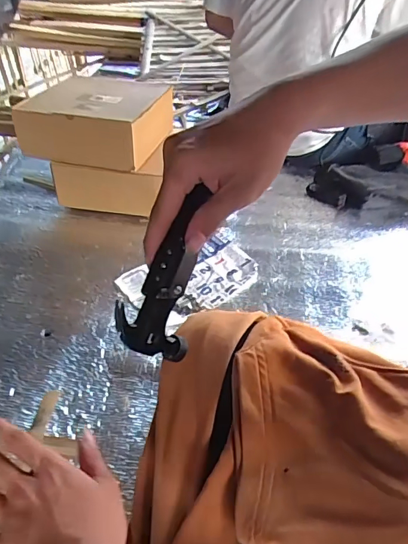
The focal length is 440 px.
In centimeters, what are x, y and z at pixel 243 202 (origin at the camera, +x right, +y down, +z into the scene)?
(2.9, -5.1, 32.4)

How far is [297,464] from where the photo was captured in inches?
14.32

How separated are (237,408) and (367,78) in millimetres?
297

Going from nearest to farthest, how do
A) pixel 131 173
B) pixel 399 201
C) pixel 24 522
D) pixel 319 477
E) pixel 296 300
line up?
1. pixel 24 522
2. pixel 319 477
3. pixel 296 300
4. pixel 131 173
5. pixel 399 201

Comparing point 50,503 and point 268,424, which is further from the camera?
point 268,424

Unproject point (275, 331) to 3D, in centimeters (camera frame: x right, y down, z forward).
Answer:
(7.7, 6.4, 46.9)

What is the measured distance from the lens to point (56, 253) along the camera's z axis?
32.55 inches

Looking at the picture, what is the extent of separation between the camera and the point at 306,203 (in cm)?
100.7

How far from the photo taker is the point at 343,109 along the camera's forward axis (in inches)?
13.36

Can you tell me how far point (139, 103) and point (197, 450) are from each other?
0.752 metres

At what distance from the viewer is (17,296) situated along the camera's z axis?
2.394 feet

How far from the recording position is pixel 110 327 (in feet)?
2.271

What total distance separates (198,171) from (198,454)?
262mm

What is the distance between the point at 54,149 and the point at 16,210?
178mm

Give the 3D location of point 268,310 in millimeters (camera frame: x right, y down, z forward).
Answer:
(112, 67, 761)

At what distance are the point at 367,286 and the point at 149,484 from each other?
0.524 meters

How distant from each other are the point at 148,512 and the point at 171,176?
0.328m

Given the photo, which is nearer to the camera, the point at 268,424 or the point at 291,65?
the point at 268,424

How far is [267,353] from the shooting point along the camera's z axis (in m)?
0.432

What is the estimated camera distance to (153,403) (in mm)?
613

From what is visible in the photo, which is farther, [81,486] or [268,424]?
[268,424]

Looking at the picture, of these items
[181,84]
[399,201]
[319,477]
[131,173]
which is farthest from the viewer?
[181,84]

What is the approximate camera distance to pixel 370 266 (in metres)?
0.807
